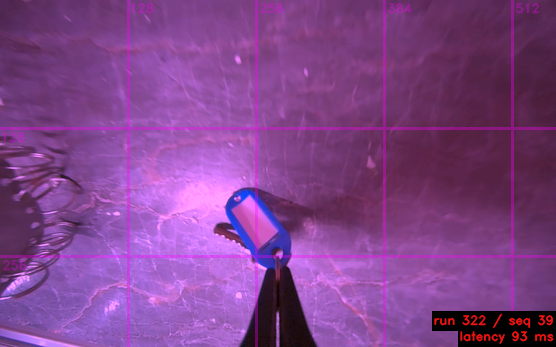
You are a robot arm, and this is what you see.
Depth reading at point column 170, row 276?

5.7in.

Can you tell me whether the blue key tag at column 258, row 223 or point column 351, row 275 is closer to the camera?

The blue key tag at column 258, row 223.

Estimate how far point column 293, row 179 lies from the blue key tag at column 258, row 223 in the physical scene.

1.3in.

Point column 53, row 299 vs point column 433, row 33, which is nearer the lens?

Point column 433, row 33.

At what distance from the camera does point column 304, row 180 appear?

4.8in.

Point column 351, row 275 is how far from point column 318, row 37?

5.5in.

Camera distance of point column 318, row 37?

4.1in.

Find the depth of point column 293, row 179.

4.8in.

